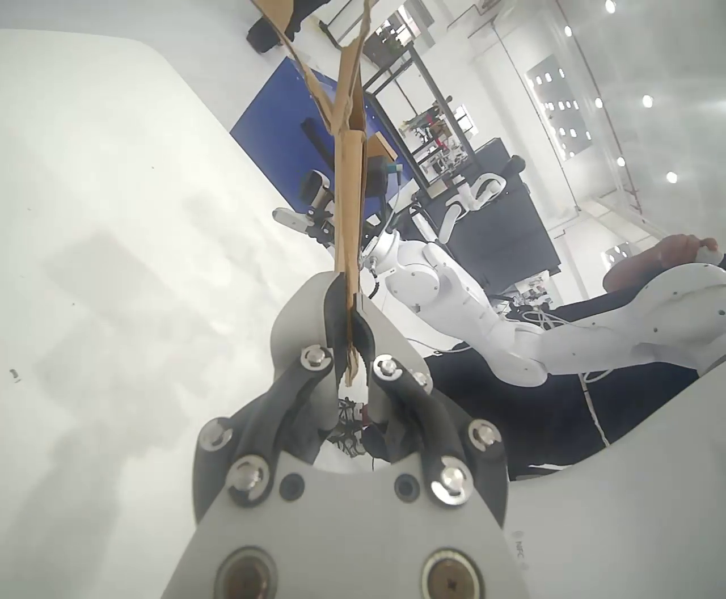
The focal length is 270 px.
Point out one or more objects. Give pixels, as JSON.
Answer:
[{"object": "carton", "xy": [347, 187]}]

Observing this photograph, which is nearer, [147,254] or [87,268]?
[87,268]

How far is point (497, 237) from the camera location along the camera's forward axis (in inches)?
157.71

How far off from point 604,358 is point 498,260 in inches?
168.18

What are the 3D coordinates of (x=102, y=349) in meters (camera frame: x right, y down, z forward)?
(-0.246, 0.050, 0.253)

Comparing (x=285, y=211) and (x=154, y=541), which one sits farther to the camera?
(x=285, y=211)

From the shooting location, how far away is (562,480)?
310 millimetres

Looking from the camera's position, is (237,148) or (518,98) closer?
(237,148)

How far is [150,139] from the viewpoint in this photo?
397mm

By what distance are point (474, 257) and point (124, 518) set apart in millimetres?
4572

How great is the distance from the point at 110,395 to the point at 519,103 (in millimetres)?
7765

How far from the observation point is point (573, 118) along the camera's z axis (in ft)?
17.55

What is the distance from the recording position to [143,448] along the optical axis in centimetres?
24.4

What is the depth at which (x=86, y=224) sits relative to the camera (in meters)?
0.29

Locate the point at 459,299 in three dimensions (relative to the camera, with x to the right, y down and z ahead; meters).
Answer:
(0.175, 0.000, 0.445)

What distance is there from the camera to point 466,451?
7.0 cm

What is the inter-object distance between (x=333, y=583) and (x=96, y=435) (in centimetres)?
29.4

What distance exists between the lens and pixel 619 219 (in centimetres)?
539.6
